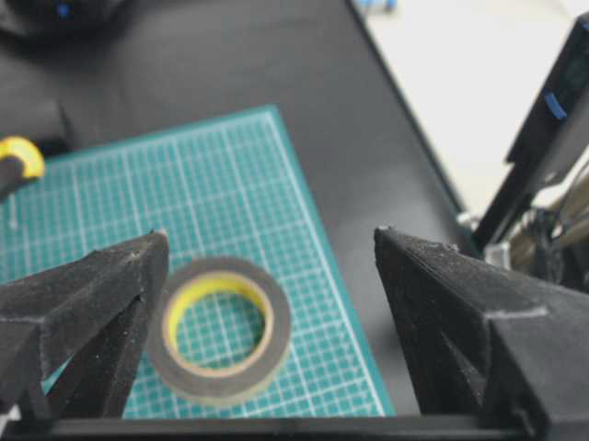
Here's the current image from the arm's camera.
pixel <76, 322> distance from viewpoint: 4.3 inches
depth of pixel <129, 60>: 25.0 inches
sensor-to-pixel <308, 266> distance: 19.9 inches
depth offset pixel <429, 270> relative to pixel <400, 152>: -17.7 inches
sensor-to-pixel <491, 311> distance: 3.7 inches
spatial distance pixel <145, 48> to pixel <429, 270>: 23.2 inches
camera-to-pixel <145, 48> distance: 25.3 inches
